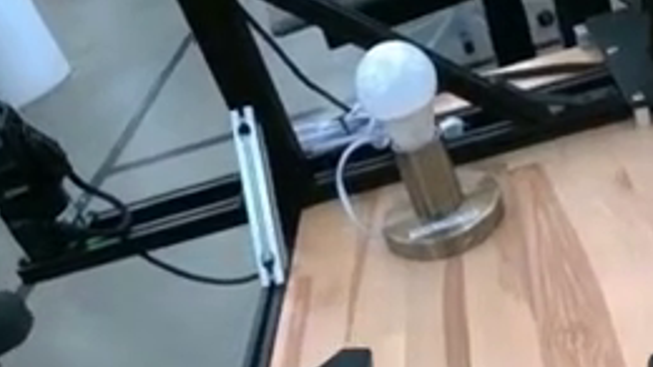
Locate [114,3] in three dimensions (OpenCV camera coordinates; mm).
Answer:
(-1293, -1109, 5369)

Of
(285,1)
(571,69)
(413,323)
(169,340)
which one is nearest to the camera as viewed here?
(413,323)

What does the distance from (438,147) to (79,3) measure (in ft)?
17.004

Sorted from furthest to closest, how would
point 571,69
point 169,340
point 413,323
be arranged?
point 169,340
point 571,69
point 413,323

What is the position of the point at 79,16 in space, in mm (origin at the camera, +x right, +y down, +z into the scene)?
(-1501, -1023, 5353)

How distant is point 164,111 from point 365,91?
10.731 ft

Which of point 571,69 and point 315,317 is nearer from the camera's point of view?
point 315,317

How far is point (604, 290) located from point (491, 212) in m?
0.126

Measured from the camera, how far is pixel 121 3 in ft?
17.592

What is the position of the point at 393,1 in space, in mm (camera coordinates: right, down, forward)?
(88, -230, 1049)

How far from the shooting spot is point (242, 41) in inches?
27.19

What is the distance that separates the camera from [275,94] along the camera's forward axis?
2.350 ft

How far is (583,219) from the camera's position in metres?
0.583

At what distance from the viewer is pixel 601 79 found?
716mm

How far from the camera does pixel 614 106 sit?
67.6 cm

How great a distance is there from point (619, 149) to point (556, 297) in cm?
18.5

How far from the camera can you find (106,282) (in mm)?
2773

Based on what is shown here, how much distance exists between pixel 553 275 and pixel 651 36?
0.855 ft

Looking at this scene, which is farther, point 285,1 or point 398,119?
point 285,1

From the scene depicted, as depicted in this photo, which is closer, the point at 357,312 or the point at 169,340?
the point at 357,312

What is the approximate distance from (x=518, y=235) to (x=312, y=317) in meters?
0.166

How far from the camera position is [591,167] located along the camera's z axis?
25.13 inches

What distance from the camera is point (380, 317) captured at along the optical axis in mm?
574
